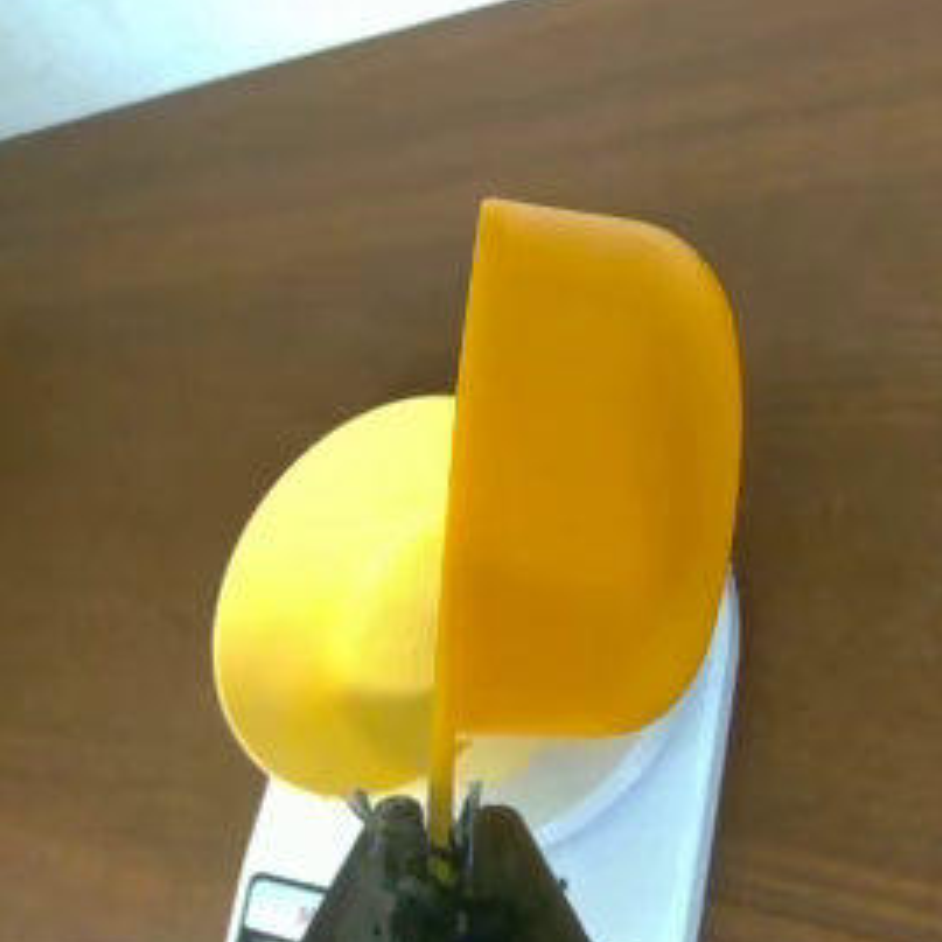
In real life, the orange-yellow scoop seen at column 600, row 397 is about 45 millimetres long.
Of the scale seen at column 618, row 796 and the orange-yellow scoop seen at column 600, row 397, the one nearer the lens is the orange-yellow scoop.
Measured point to point, the orange-yellow scoop seen at column 600, row 397 and the scale seen at column 618, row 796 are 246 millimetres apart.
